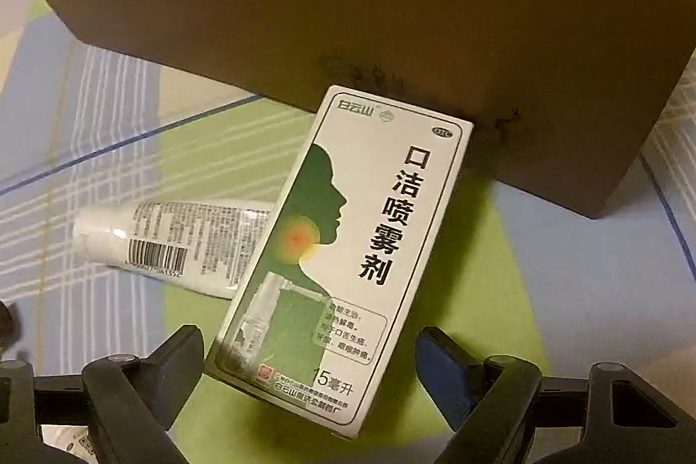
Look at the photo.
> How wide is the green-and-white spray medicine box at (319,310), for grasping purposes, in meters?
I'd say 0.053 meters.
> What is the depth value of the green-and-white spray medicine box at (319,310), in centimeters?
Roughly 15.3 centimeters from the viewpoint.
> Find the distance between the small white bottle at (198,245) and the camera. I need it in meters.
It's about 0.200 meters away.
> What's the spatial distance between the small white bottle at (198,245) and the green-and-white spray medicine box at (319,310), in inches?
Around 2.7 inches, point to point.
